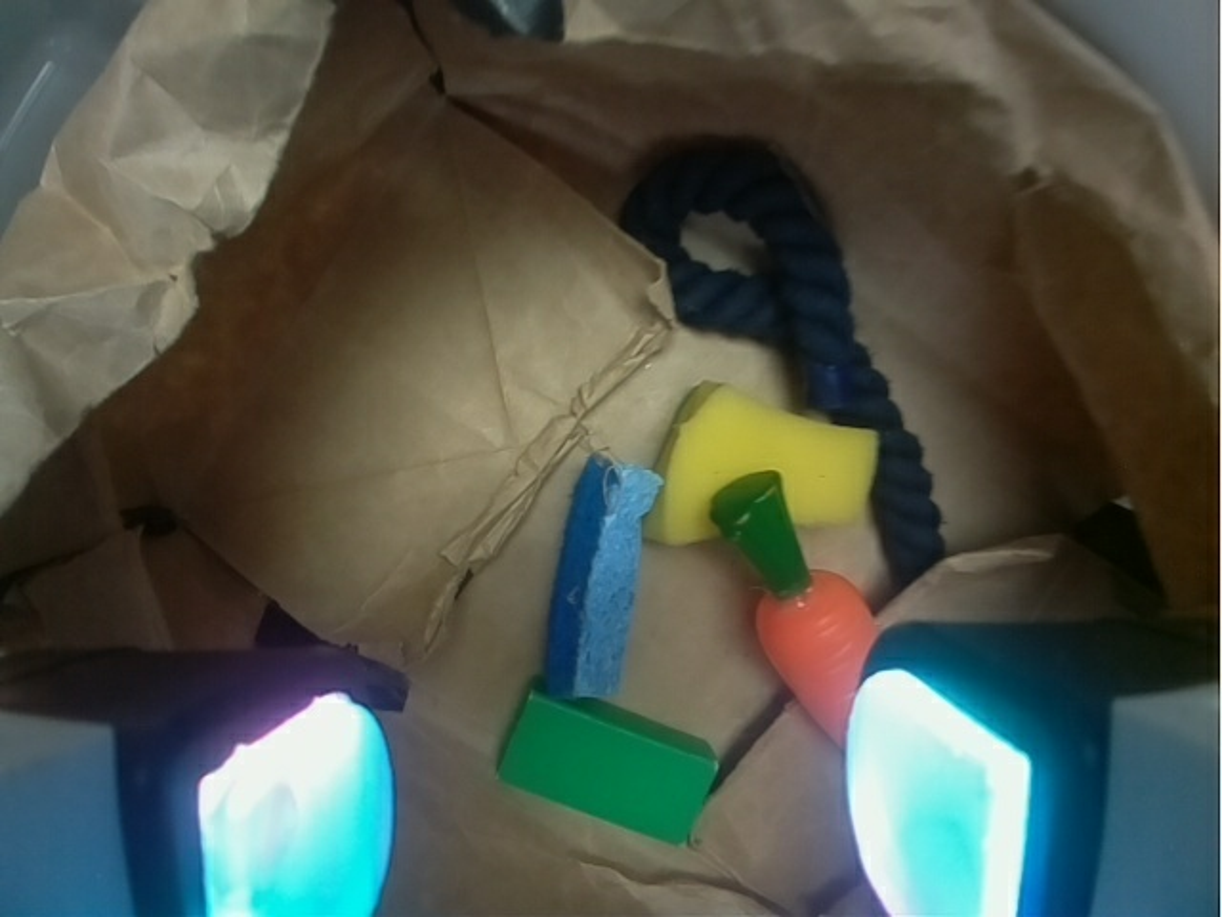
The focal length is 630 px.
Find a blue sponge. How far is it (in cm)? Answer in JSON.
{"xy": [602, 579], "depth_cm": 16.5}
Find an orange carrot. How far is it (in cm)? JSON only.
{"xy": [812, 648], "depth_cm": 16.0}
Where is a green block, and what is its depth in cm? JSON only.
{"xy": [610, 767], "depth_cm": 18.2}
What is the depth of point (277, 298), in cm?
18.3
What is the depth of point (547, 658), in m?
0.18
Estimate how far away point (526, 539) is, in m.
0.19
